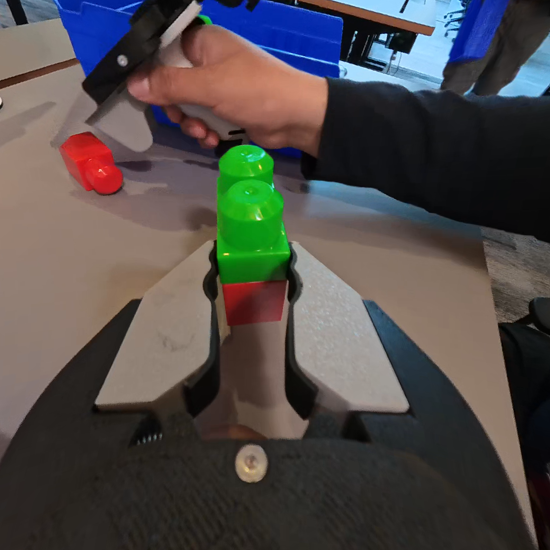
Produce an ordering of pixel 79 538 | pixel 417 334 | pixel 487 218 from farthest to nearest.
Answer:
pixel 487 218 → pixel 417 334 → pixel 79 538

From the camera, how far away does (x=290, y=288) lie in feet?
0.362

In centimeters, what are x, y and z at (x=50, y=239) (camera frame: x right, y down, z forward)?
(-17.4, -2.8, 20.1)

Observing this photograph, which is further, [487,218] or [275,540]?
[487,218]

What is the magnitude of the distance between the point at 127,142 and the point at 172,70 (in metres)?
0.069

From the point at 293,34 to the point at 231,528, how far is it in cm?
52.4

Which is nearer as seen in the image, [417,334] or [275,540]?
[275,540]

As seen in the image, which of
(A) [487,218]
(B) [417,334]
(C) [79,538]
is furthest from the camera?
(A) [487,218]

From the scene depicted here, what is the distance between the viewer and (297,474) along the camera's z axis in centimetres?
5.0

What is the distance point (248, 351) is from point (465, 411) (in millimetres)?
134

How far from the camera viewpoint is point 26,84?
1.068ft

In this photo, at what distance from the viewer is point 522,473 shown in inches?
6.94

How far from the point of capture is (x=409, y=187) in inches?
9.44

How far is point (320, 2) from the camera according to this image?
51.23 inches

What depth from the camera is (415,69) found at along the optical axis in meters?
3.505

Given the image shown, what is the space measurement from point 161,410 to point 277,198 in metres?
0.084

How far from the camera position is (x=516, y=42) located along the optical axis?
60.07 inches

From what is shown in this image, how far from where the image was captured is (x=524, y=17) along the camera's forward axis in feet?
4.743

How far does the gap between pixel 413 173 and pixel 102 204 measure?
26.3cm

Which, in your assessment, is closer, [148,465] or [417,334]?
[148,465]

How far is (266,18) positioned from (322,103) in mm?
305

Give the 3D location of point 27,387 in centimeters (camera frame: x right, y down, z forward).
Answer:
(-13.6, 6.2, 14.4)

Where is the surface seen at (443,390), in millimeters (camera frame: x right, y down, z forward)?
(39, 27, 70)
